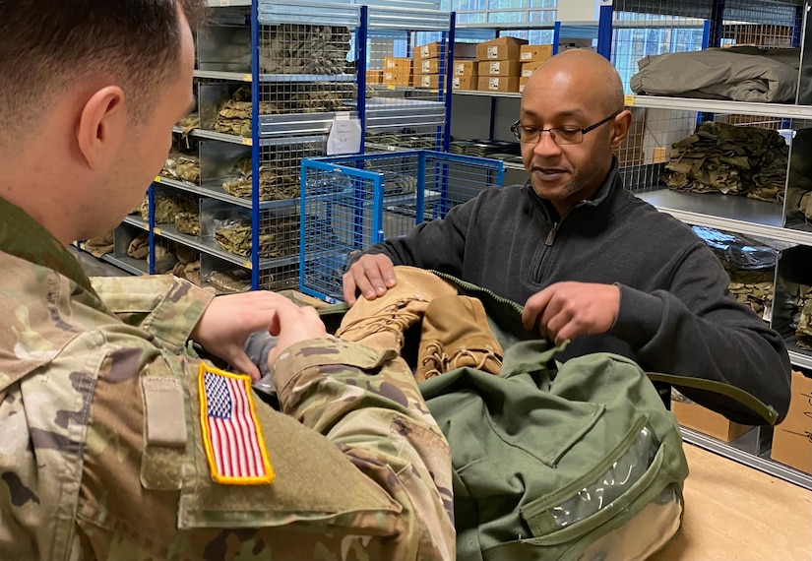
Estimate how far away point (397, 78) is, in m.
6.199
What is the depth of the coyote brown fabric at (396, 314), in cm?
138.8
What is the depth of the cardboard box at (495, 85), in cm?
607.4
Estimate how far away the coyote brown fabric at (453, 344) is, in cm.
123.3
